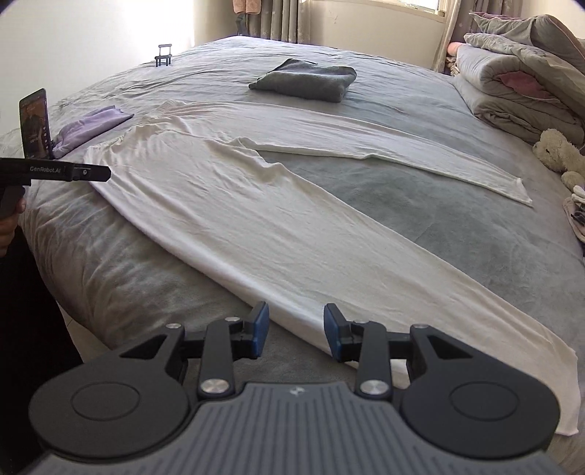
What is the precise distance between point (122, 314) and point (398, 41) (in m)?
2.769

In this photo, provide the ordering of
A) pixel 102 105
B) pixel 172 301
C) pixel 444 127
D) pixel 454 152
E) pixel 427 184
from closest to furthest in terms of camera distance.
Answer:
pixel 172 301 → pixel 427 184 → pixel 454 152 → pixel 444 127 → pixel 102 105

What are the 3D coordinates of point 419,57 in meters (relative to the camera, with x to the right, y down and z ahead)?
(1.144, -1.697, 1.870)

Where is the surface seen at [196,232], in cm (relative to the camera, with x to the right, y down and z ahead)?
(-9.0, -0.9, 24.0)

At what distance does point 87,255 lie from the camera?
215 mm

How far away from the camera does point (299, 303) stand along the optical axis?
0.198 meters

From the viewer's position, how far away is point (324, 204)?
11.07 inches

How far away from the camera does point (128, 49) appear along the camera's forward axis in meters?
1.342

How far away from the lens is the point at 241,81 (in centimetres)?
63.7

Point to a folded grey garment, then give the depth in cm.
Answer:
(307,80), 51.7 cm

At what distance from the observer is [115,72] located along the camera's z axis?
1366mm

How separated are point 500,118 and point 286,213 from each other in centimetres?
78.6

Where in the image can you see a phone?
[36, 122]

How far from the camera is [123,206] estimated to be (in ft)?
0.847

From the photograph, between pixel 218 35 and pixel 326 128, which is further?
pixel 218 35

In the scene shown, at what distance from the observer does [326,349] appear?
0.569 feet

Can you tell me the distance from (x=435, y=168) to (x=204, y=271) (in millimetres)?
346

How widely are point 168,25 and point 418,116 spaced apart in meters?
2.256

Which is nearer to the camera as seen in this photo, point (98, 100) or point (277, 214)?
point (277, 214)
